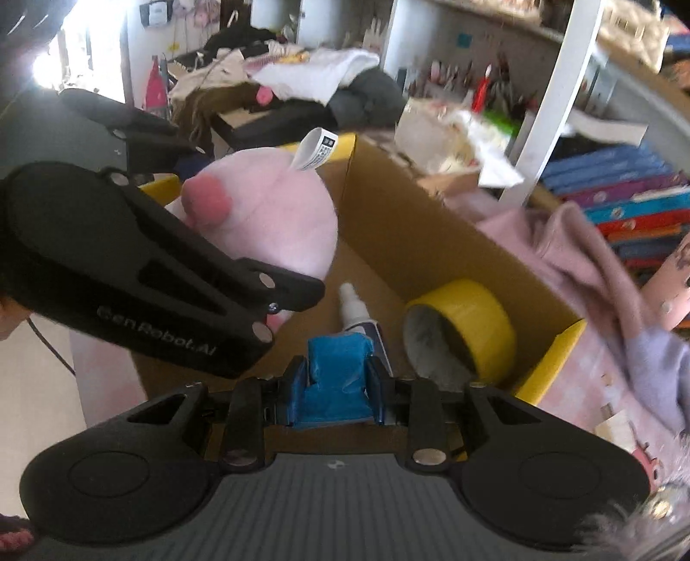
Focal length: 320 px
<question>From where this photo was taken, how far away is the spot at 532,253? Measure in cm. Format: JSON</question>
<answer>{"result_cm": 33.4}</answer>
<question>From where this photo was taken, how far away is the spot at 465,367? Measure in cm. Format: JSON</question>
<answer>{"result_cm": 24.7}</answer>
<question>From where this photo was taken, how far away is the spot at 389,457? Measure in cm. Format: JSON</question>
<answer>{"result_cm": 5.7}</answer>
